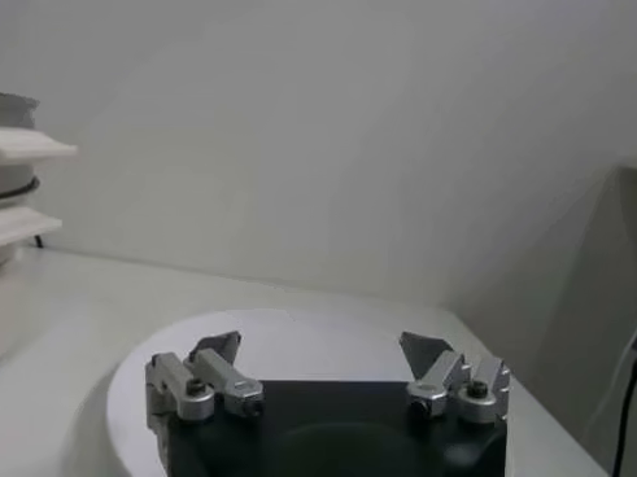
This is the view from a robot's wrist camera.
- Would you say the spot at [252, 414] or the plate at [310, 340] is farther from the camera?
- The plate at [310, 340]
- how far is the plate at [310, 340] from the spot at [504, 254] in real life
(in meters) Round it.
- About 0.39 meters
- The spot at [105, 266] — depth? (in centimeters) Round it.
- About 61 centimeters
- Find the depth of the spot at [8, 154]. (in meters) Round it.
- About 0.26 meters
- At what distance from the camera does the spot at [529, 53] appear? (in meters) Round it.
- About 0.62 meters
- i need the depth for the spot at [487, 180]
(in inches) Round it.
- About 26 inches
